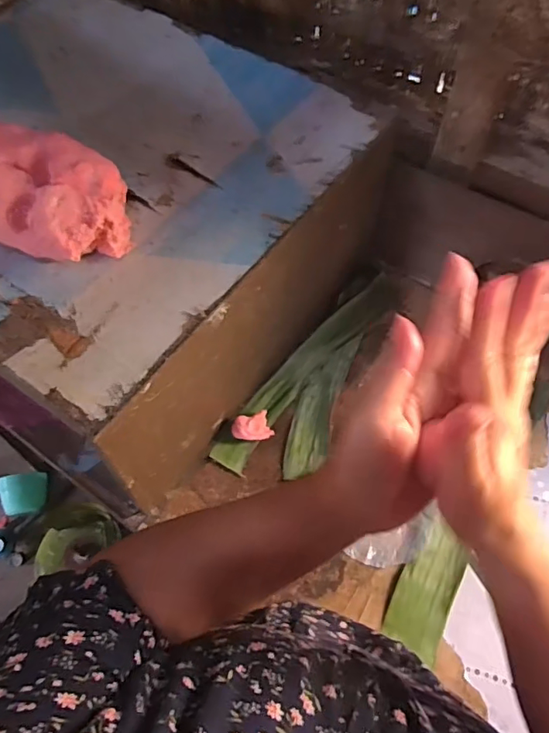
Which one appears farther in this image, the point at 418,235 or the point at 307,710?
the point at 418,235

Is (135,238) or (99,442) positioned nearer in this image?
(99,442)

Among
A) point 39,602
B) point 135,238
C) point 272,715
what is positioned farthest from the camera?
point 135,238

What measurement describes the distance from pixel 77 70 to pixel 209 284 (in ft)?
1.262

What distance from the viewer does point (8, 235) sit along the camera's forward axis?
488 mm

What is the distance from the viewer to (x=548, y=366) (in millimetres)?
754

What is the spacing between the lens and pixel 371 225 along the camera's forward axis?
30.40 inches

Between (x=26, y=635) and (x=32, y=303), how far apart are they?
326mm

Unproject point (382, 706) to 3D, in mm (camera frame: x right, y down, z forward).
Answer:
(62, 194, 292)

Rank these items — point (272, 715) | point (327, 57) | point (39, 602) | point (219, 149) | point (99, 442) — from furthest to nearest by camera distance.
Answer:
point (327, 57) > point (219, 149) > point (99, 442) > point (39, 602) > point (272, 715)

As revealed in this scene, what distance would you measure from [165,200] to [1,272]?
18.3cm

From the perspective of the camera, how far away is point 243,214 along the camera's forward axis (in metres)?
0.572

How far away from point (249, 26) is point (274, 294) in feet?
2.029

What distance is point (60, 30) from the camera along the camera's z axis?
29.37 inches

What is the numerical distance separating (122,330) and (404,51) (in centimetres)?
64.4

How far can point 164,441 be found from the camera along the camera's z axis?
0.561 meters

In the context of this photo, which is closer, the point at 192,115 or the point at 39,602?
the point at 39,602

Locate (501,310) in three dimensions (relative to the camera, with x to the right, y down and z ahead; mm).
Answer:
(118, -29, 281)

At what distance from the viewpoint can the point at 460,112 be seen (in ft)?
2.228

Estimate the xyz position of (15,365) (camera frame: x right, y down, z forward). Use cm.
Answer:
(-23.0, 0.0, 46.0)

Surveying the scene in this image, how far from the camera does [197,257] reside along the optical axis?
1.744 ft

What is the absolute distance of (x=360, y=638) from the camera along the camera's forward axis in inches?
17.72
